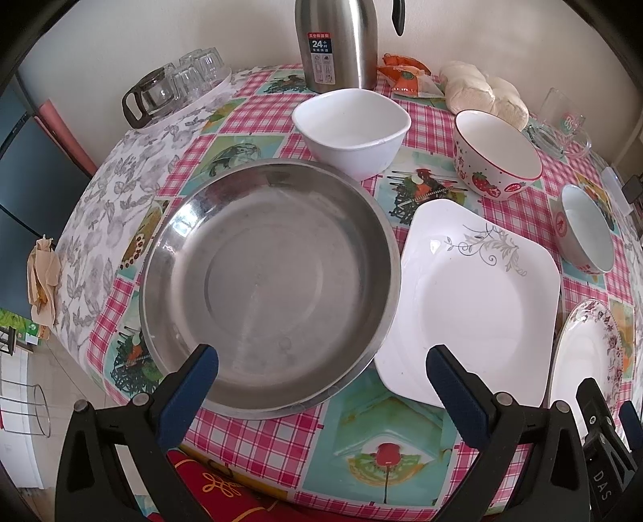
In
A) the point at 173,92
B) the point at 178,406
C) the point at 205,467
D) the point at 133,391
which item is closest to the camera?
the point at 178,406

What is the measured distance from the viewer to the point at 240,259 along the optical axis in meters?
0.23

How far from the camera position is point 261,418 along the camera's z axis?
0.14 m

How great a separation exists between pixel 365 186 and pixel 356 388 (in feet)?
0.64

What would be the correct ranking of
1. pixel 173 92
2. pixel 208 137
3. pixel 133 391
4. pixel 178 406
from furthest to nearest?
1. pixel 173 92
2. pixel 208 137
3. pixel 133 391
4. pixel 178 406

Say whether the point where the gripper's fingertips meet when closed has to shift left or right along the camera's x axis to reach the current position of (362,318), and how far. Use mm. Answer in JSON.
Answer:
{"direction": "right", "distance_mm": 33}

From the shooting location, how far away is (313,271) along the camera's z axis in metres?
0.21

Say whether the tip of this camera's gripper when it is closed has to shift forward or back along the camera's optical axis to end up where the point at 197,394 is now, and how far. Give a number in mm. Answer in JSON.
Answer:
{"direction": "back", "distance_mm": 51}

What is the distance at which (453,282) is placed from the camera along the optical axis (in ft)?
0.63

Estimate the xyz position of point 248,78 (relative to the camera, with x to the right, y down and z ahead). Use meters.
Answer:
(-0.152, -0.422, 0.384)

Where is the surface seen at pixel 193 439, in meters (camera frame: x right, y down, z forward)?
(-0.111, 0.143, 0.160)

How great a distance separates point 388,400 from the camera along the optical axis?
0.551 ft

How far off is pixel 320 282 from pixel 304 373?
0.255 feet

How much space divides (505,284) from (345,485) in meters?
0.22

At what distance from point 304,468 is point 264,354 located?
10.1cm

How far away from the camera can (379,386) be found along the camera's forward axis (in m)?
0.17

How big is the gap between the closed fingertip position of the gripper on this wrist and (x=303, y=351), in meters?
0.07

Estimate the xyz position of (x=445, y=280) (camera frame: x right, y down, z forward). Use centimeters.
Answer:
(10.7, 0.4, 19.2)

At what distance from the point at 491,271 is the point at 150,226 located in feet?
1.29

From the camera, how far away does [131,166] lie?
0.33m

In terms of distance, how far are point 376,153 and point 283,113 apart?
19.9 centimetres

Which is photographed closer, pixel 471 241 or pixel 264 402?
pixel 264 402

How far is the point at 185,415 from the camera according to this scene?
68 millimetres

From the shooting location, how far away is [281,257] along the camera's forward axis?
0.22 metres

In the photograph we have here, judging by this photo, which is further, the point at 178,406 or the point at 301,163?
the point at 301,163

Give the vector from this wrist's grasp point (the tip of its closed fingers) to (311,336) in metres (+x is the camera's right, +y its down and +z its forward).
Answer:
(-0.007, 0.014, 0.064)
